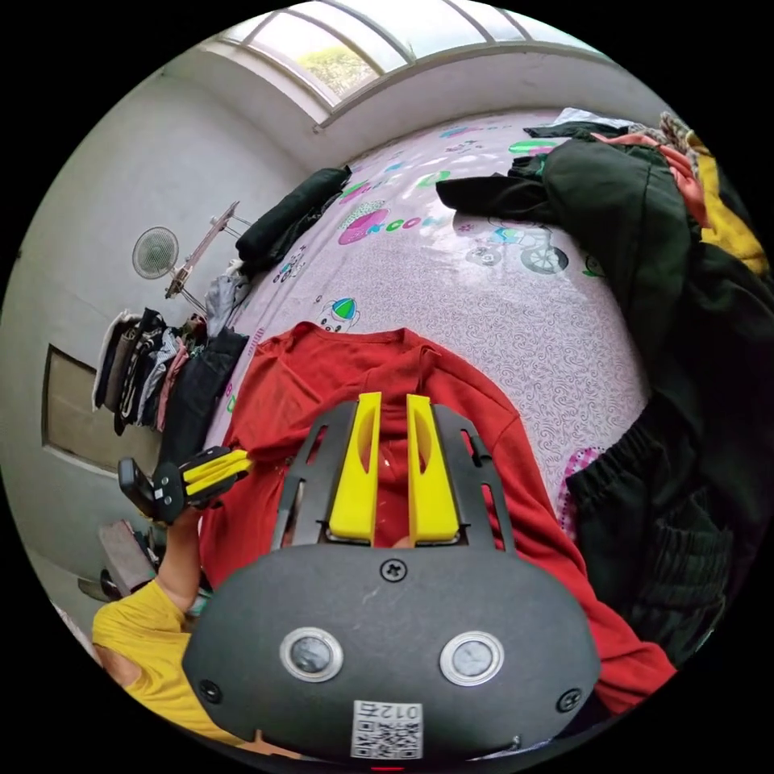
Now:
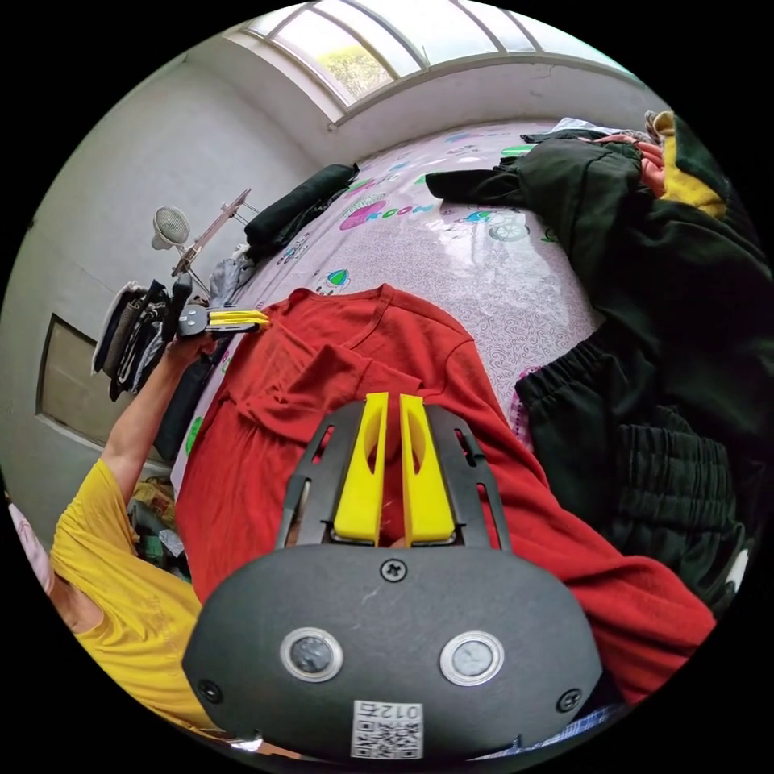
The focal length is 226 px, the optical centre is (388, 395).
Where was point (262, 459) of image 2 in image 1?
hidden
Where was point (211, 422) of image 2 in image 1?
hidden
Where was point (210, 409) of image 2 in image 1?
hidden
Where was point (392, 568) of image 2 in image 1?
on the gripper
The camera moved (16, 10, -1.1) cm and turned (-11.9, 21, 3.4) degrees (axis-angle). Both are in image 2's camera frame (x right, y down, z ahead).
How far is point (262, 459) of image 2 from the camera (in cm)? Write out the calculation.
Same point in image 1: hidden, so can't triangulate
Depth by eye ≈ 31.1 cm
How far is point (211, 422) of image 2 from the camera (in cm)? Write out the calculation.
Same point in image 1: hidden, so can't triangulate
Depth by eye ≈ 47.6 cm
